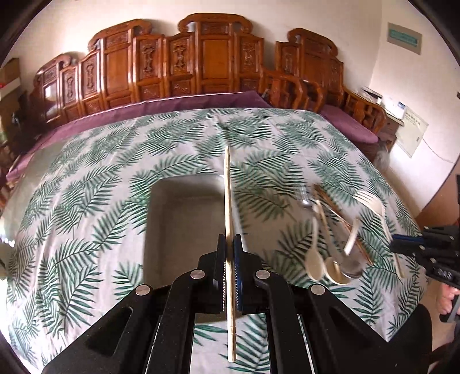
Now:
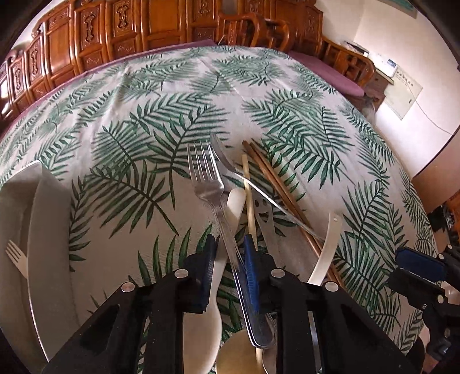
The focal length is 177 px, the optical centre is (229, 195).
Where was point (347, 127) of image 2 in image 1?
[361, 174]
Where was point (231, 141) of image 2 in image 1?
[308, 183]
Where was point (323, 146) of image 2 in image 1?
[349, 187]
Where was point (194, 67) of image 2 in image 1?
[269, 129]
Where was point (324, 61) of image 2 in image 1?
[344, 110]
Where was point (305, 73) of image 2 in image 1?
[335, 135]
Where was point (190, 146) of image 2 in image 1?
[290, 184]
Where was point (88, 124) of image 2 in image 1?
[212, 157]
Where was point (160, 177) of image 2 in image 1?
[281, 197]
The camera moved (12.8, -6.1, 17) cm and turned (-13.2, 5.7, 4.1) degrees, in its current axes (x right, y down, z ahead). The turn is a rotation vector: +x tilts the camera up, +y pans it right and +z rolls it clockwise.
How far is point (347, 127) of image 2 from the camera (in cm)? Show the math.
Same point in image 1: (361, 174)
Lens distortion: too large to triangulate
Depth by eye: about 24.4 cm
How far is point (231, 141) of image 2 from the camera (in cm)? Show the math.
Same point in image 1: (308, 183)
Lens distortion: too large to triangulate
Depth by eye: about 18.6 cm
